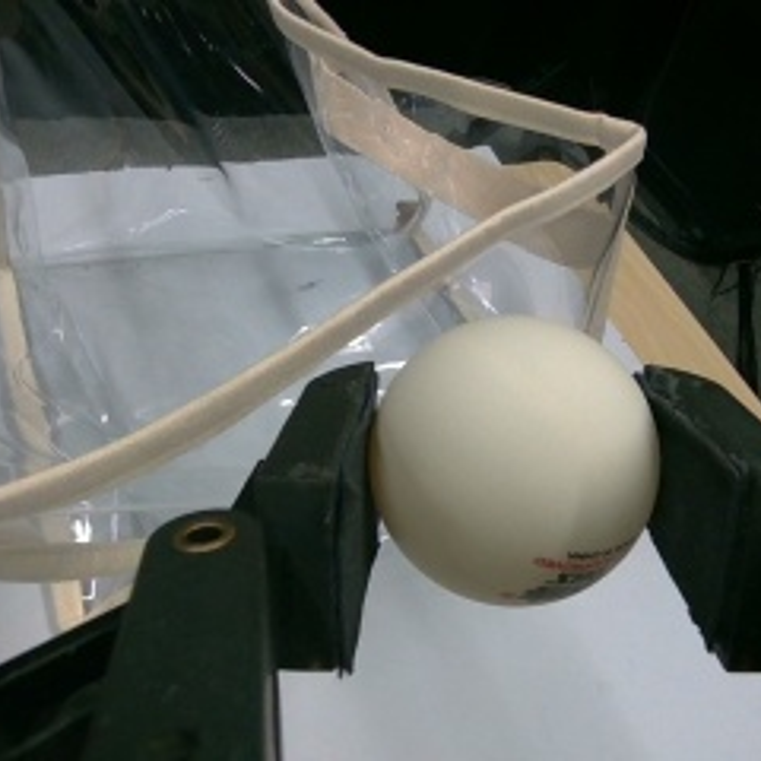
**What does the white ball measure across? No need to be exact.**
Roughly 4 centimeters.

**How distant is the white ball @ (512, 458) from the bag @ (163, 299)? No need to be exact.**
Roughly 34 centimeters.

